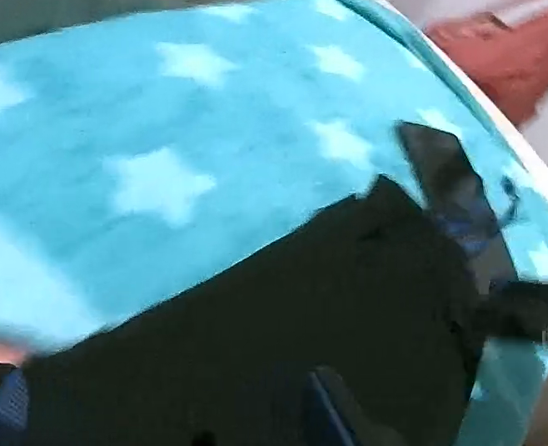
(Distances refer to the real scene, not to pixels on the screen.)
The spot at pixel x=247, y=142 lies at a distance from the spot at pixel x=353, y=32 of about 25.4 centimeters.
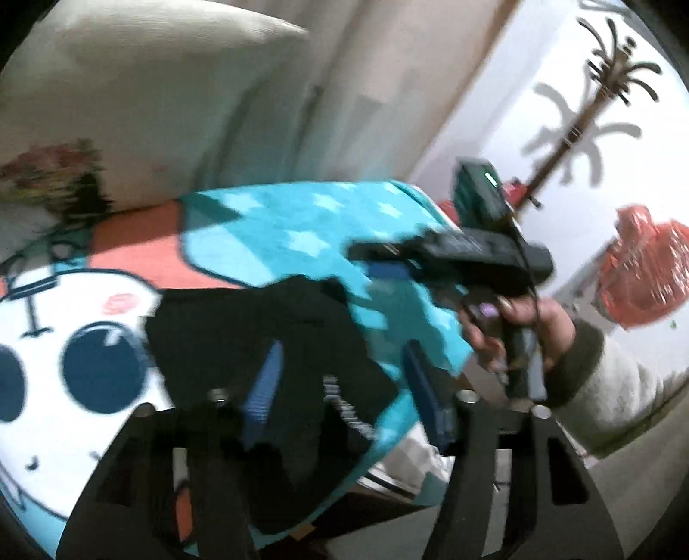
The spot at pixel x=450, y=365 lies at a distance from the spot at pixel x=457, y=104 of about 57.0 centimeters.
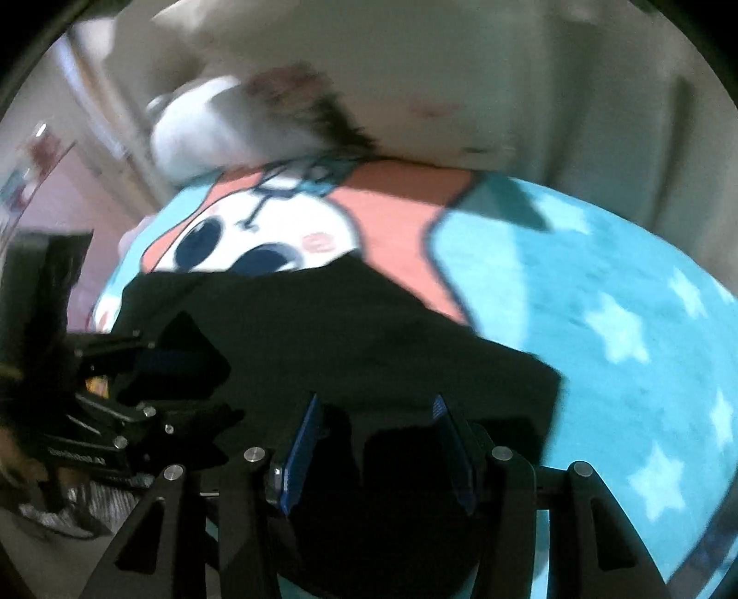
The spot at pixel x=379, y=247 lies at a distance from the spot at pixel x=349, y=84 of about 14.7 centimeters.
